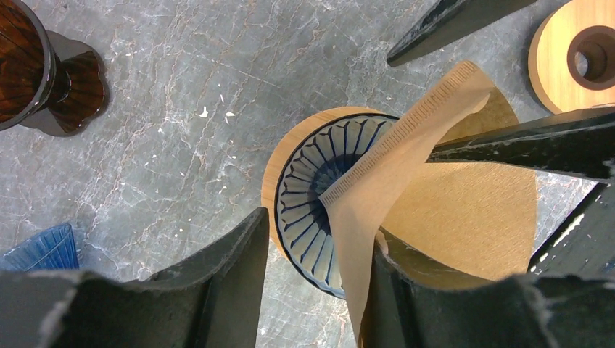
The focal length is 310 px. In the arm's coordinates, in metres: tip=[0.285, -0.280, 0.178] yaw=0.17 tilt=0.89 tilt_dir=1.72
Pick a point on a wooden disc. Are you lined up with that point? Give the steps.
Wooden disc: pixel (573, 41)
Where the gripper would land, going straight down: (306, 194)
Gap right in the picture ≈ 0.254 m
Gap up in the picture ≈ 0.144 m
Picture right, in the arm's axes = (cos(yaw), sin(yaw)) = (cos(0.17), sin(0.17)) = (0.986, 0.169)
Picture up, in the arm's axes = (-sin(yaw), cos(yaw)) = (-0.169, 0.986)
Move = gap right * picture right + gap up * picture up = 0.254 * (0.986, 0.169) + 0.144 * (-0.169, 0.986) = (0.226, 0.185) m
New position = tip + move = (0.285, -0.280) + (0.226, 0.185) = (0.511, -0.095) m
Distance to move = sqrt(0.226^2 + 0.185^2) = 0.292 m
Lined up (within 0.02 m)? 0.292 >= 0.02, so no
